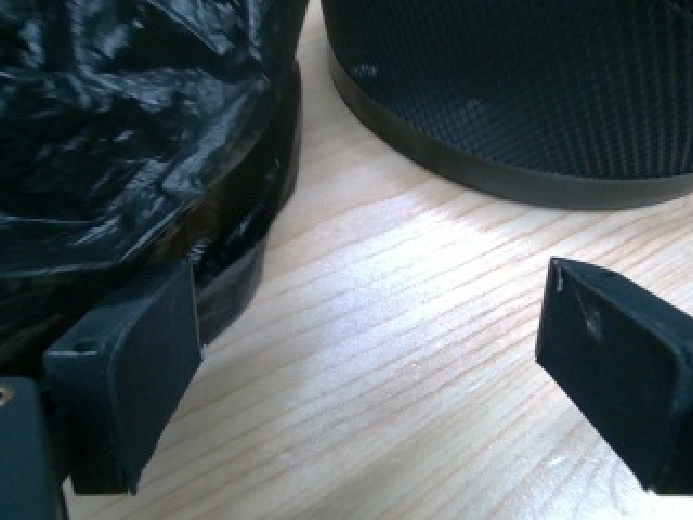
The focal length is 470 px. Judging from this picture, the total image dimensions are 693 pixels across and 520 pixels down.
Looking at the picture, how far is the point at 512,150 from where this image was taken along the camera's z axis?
164 millimetres

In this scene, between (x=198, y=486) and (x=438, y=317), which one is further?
(x=438, y=317)

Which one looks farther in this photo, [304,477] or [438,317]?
[438,317]

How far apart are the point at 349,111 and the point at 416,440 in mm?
133

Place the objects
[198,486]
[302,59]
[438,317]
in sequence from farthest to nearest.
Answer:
[302,59]
[438,317]
[198,486]

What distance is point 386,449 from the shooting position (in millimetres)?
126

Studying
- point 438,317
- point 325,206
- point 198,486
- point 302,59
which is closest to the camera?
point 198,486

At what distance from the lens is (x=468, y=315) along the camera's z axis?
149 millimetres

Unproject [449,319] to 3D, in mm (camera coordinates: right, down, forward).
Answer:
(32, 19, 148)

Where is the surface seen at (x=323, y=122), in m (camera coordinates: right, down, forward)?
(-0.010, -0.057, 0.194)

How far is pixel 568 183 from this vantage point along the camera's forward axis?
16.3cm

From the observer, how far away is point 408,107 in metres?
0.175

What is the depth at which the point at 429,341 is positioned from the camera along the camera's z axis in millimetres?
143

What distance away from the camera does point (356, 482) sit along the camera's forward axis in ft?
0.396

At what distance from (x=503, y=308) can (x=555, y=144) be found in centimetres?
6.0

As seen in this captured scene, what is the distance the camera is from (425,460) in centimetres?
12.5

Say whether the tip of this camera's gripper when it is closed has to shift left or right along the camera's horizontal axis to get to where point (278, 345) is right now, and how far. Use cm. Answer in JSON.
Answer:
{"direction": "left", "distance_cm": 2.4}

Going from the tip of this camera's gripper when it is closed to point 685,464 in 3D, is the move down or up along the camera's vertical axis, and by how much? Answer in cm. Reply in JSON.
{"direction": "down", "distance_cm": 2.2}

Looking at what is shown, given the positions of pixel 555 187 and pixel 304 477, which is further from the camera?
pixel 555 187

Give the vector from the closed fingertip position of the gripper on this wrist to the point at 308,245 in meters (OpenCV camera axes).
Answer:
(-0.017, -0.012, 0.047)

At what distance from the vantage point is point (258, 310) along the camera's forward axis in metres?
0.146

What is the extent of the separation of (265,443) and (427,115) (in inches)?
4.82

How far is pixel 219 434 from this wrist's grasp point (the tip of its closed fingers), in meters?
0.056

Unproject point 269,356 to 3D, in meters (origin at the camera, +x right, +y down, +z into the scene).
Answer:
(-0.023, 0.029, 0.138)

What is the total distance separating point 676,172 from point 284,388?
14.9cm

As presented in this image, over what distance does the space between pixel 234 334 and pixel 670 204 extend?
0.163 metres

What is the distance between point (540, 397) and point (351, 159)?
0.106 meters
